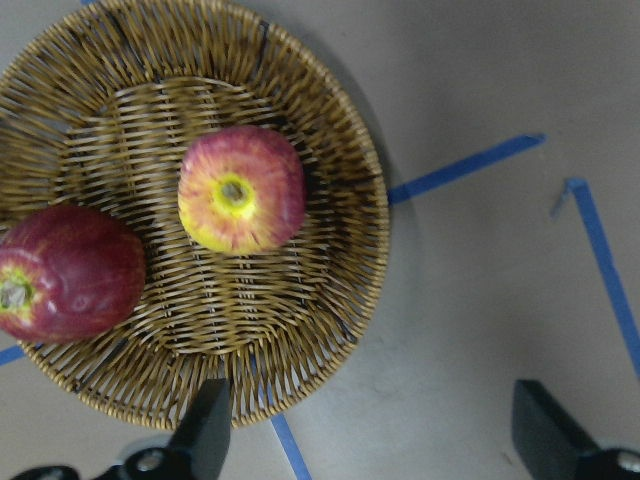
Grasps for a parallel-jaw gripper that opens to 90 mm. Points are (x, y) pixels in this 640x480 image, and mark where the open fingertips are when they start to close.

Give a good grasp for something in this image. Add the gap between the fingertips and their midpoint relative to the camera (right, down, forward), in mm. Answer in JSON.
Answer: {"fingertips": [[170, 189], [326, 189]], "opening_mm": 86, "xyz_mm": [-42, -27, 249]}

